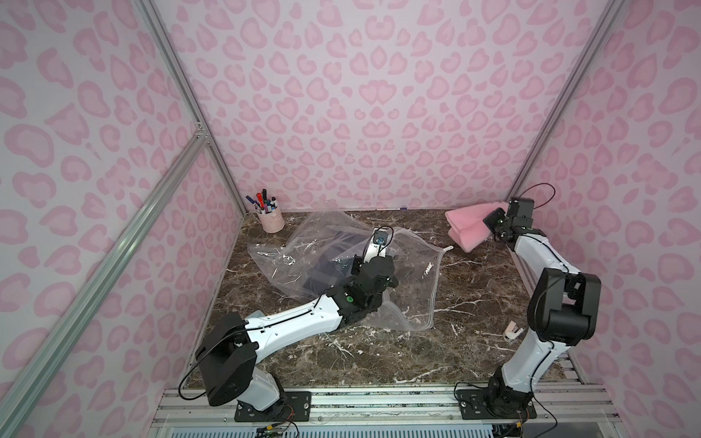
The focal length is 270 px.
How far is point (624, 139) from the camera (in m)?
0.716
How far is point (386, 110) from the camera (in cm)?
93.8
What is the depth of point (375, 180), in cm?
116.0
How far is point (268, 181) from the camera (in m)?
1.153
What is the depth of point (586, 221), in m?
0.841
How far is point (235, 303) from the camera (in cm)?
95.6
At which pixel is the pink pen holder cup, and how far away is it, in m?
(274, 221), 1.104 m
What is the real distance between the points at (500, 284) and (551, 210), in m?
0.326
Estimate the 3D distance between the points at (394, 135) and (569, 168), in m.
0.593
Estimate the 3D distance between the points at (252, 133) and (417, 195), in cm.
71.4
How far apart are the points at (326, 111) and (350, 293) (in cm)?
65.6
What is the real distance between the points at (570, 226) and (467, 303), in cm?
42.2
